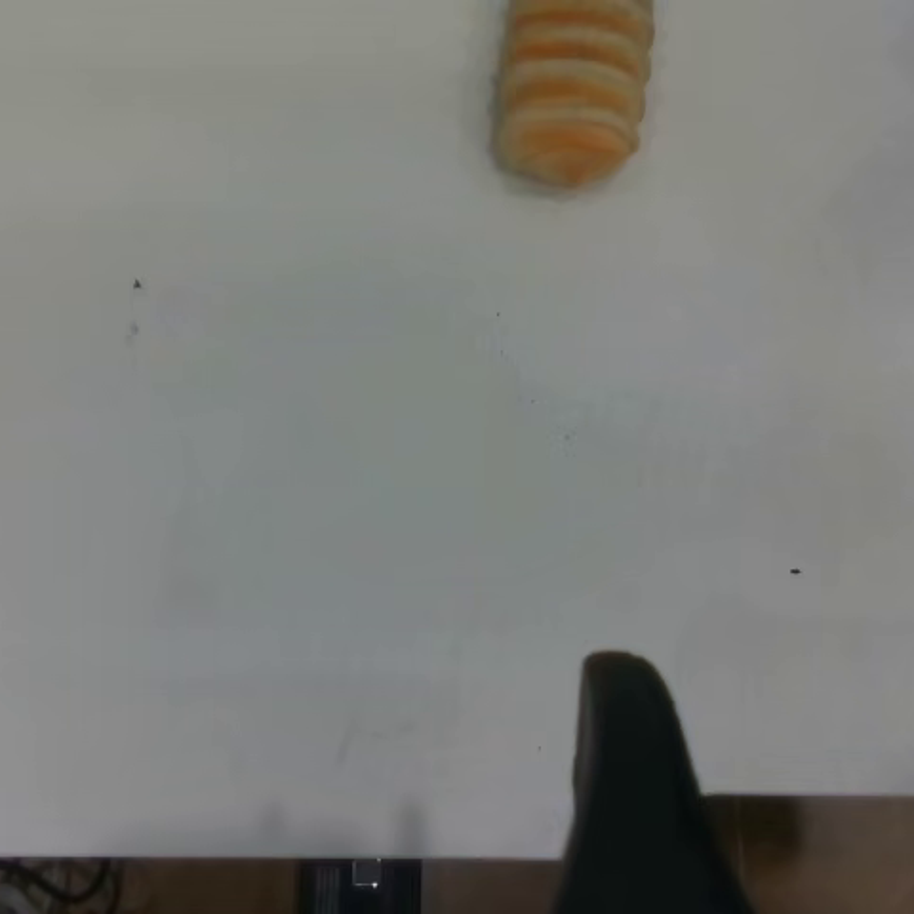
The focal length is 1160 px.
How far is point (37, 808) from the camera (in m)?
0.442
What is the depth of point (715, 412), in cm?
50.4
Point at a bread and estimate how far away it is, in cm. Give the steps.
Location: (574, 71)
Endpoints: (499, 82), (643, 97)
Apparent span = √((643 - 499)² + (97 - 82)²) = 145 px
Actual span ≈ 6.2 cm
Distance = focal length · actual span / apparent span = 1160 · 6.2 / 145 = 49.6 cm
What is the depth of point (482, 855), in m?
0.449
